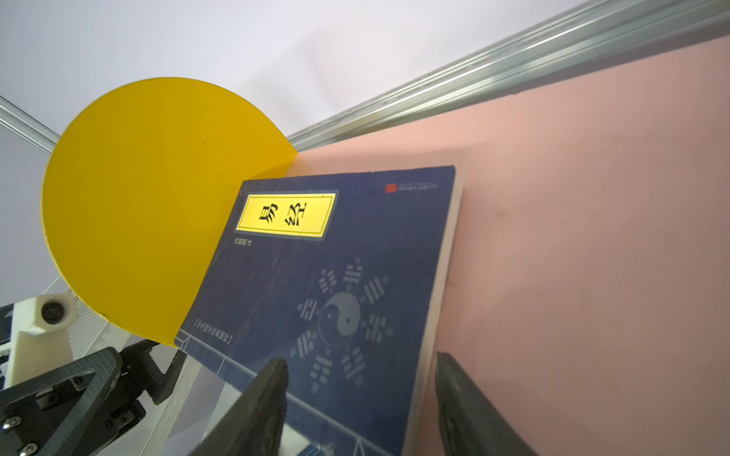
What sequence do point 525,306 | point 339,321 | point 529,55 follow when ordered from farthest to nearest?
point 529,55 → point 339,321 → point 525,306

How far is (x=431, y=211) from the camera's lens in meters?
0.134

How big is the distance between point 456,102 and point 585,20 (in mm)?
102

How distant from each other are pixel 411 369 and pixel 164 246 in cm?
18.6

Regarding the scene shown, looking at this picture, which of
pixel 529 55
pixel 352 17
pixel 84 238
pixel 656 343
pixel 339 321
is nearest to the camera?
pixel 656 343

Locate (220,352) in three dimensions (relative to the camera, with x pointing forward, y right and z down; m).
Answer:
(0.158, -0.088, 0.071)

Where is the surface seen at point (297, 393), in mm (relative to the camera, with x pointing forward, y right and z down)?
(119, -31, 70)

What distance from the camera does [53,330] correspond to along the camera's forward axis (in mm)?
235

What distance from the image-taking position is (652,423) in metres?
0.073

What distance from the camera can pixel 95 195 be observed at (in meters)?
0.154

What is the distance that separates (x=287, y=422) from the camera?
11.5 centimetres

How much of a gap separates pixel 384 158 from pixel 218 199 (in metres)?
0.141

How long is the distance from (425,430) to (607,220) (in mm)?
103

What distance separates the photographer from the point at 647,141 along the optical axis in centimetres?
11.1

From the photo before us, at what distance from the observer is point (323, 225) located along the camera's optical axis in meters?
0.166

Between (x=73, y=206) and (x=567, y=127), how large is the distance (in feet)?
0.910

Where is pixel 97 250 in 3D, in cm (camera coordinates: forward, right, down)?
(15.6, -16.4, 1.3)

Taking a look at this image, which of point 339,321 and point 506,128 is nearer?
point 339,321

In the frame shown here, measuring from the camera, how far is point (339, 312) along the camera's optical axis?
0.130 meters

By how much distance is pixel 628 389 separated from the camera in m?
0.079

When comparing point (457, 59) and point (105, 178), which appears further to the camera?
point (457, 59)

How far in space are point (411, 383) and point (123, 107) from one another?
8.94 inches
